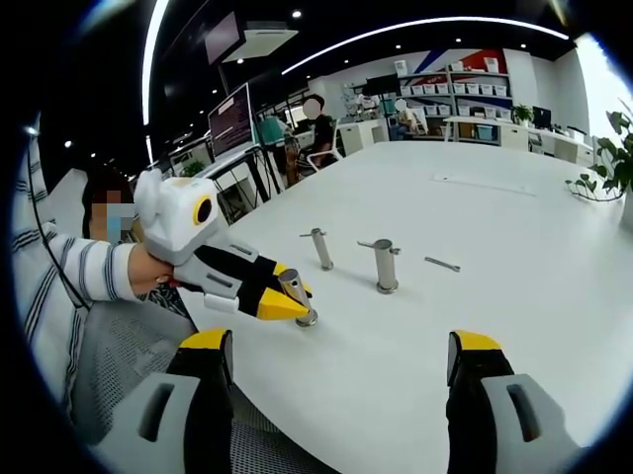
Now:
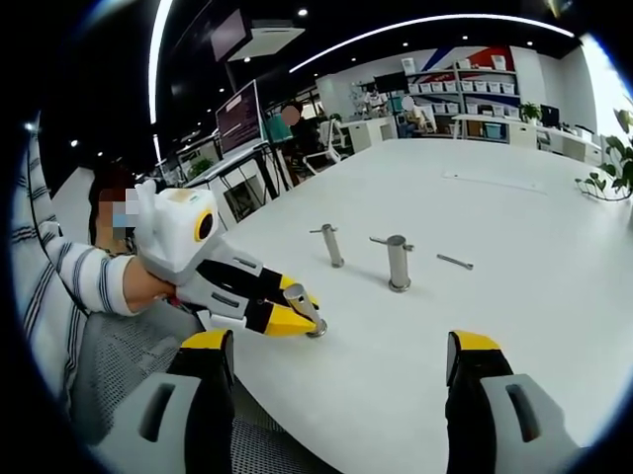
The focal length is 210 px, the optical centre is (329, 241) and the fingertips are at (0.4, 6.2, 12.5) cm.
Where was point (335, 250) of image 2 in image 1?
[325, 253]
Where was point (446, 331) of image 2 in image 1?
[447, 331]
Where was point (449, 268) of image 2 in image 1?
[436, 270]
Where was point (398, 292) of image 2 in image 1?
[386, 294]
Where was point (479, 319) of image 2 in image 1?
[467, 320]
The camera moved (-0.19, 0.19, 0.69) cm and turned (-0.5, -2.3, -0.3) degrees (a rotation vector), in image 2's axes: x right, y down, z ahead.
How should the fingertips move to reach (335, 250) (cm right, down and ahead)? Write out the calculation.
Same point in image 1: (325, 253)
Lens distortion: small
Without the rotation = (325, 253) rotated by (0.5, 2.3, 0.3) degrees = (333, 251)
Disparity in x = 333 - 335 = -2 px, too small to triangulate
Estimated depth ~ 27.7 cm
Right of the camera = (x - centre x) * depth / focal length = (335 - 329) * 27.7 / 210 = 0.8 cm
Down from the camera = (y - centre y) * depth / focal length = (250 - 241) * 27.7 / 210 = 1.2 cm
Offset = (right, down, depth) - fingertips = (0.8, 1.2, 27.7) - (0.4, 6.2, 12.5) = (0.4, -5.0, 15.2) cm
Between the fingers? no
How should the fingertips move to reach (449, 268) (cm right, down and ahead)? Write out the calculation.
Same point in image 1: (436, 270)
Lens distortion: too large to triangulate
Estimated depth ~ 22.9 cm
Right of the camera ~ 14.8 cm
Down from the camera ~ 3.3 cm
Offset = (right, down, depth) - fingertips = (14.8, 3.3, 22.9) - (0.4, 6.2, 12.5) = (14.4, -2.9, 10.4) cm
Between the fingers? no
